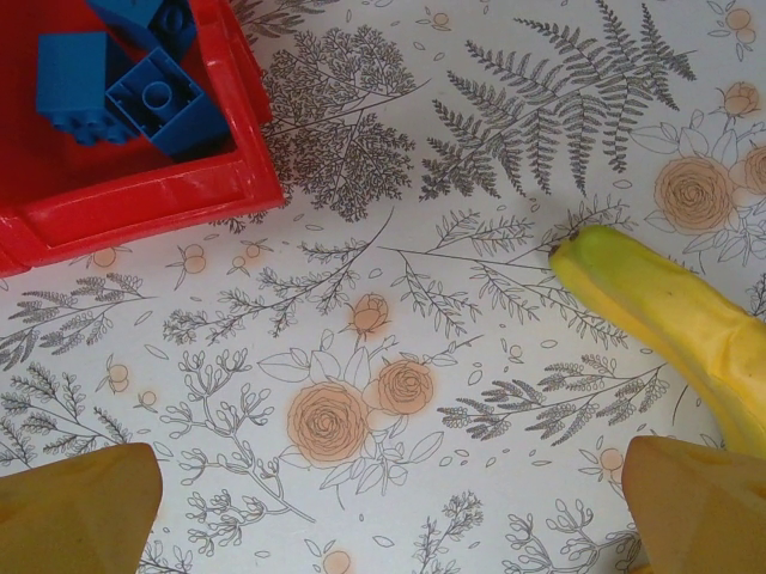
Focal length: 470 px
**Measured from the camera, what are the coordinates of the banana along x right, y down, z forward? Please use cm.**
[10.0, 0.4, 17.4]

